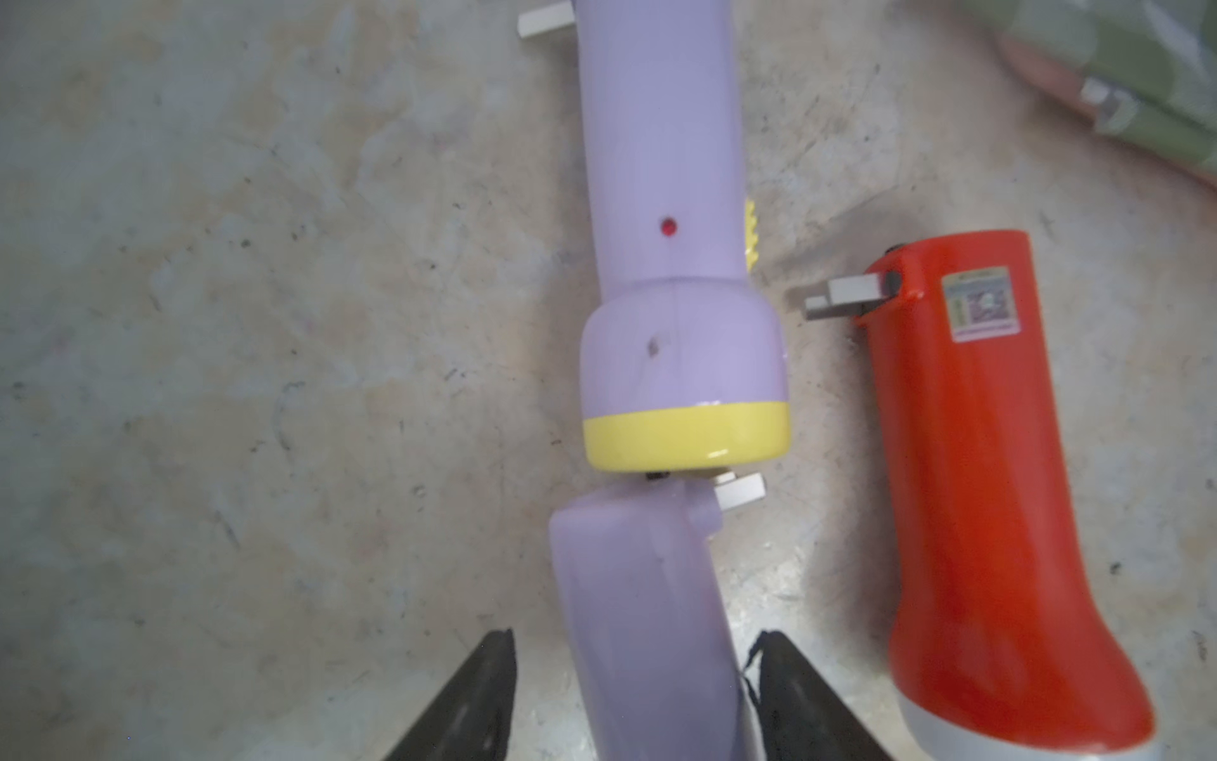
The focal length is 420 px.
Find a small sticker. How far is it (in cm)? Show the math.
Location: (982, 304)
Edges: (974, 270), (987, 338)
Size in pixels = √((987 − 974)² + (338 − 270)²) = 69 px
Real size ≈ 1.5 cm
Depth = focal length × real size ÷ size in pixels = 420 × 1.5 ÷ 69 = 9.1 cm
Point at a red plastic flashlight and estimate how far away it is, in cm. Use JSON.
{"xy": [975, 493], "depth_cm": 9.3}
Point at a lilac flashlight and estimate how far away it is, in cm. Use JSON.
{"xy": [626, 559], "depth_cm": 8.4}
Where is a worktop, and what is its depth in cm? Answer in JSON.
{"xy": [264, 330], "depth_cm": 10.7}
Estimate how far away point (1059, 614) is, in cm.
8.9
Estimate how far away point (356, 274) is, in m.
0.109
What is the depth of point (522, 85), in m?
0.112
